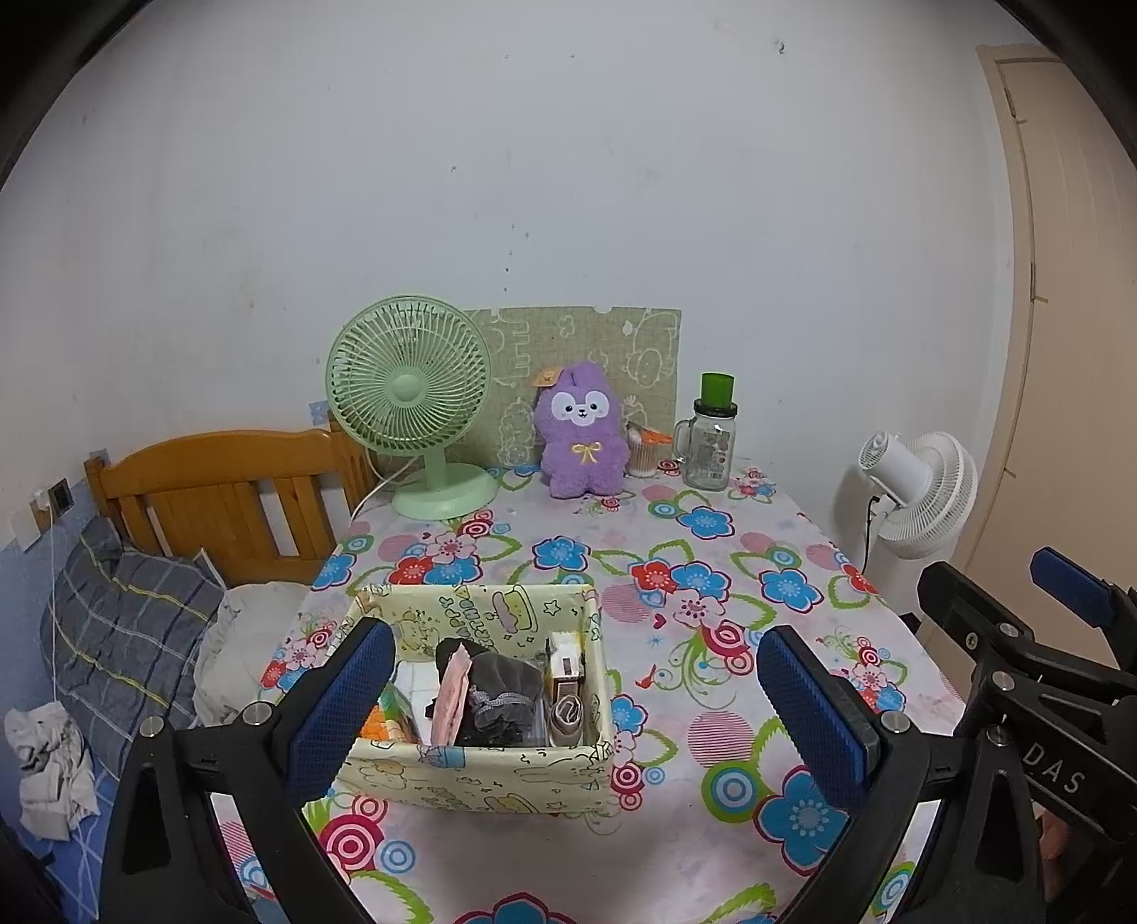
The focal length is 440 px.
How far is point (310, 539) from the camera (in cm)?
80.2
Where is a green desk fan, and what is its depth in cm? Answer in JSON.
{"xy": [408, 364], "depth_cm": 49.3}
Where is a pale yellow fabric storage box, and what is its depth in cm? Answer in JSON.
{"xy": [511, 620], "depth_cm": 35.0}
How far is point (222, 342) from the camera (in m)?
0.617
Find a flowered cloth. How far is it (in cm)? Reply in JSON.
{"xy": [716, 822], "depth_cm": 23.9}
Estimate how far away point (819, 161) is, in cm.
56.7
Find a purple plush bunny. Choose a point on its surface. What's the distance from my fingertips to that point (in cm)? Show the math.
Where the fingertips would meet: pixel (572, 610), depth ≈ 13.1 cm
Purple plush bunny: pixel (578, 412), depth ≈ 67.9 cm
Ahead = object depth - fingertip depth = 67.9 - 13.1 = 54.8 cm
Right of the fingertips ≈ 0.9 cm
Down from the fingertips ≈ -16.7 cm
Total distance = √(ahead² + right² + down²) = √(54.8² + 0.9² + (-16.7)²) = 57.3 cm
